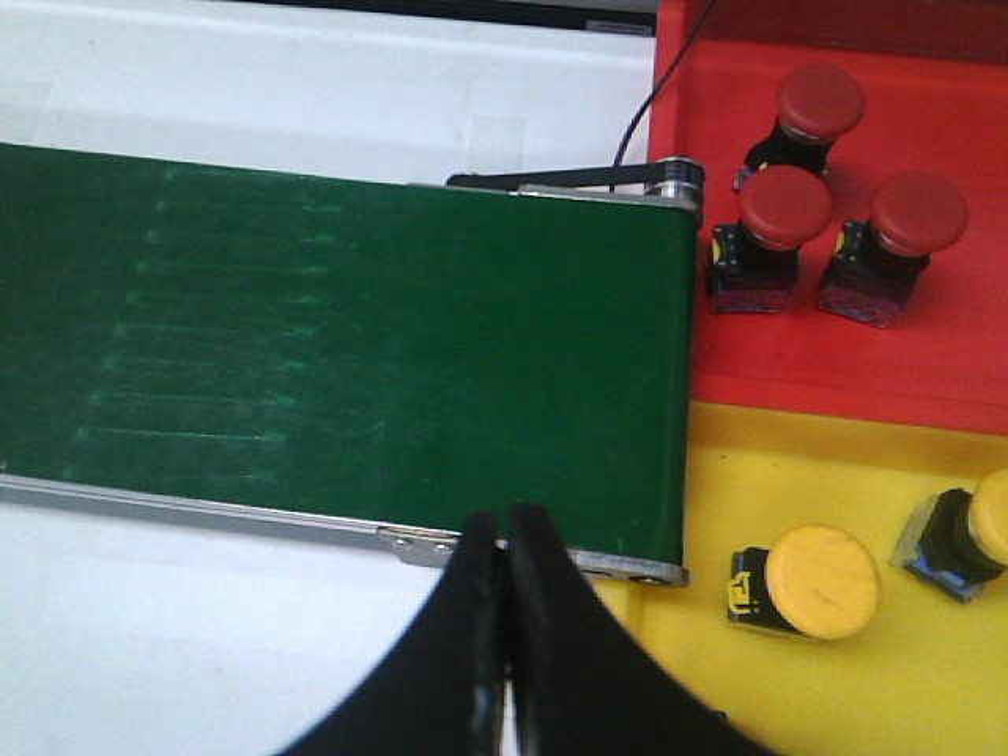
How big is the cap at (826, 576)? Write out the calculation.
Physical span ~ 3.7 cm
Edge pixels: (785, 618), (860, 544)
Span in pixels = sqrt((860 - 785)**2 + (618 - 544)**2) = 105 px
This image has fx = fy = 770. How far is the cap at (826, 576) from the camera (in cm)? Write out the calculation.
Distance = focal length * physical span / span in pixels = 770 * 3.7 / 105 = 27.1 cm
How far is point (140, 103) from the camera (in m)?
0.45
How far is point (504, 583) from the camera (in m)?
0.09
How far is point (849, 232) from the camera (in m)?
0.35
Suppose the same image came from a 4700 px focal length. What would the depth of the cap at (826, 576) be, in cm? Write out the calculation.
Distance = focal length * physical span / span in pixels = 4700 * 3.7 / 105 = 165.6 cm
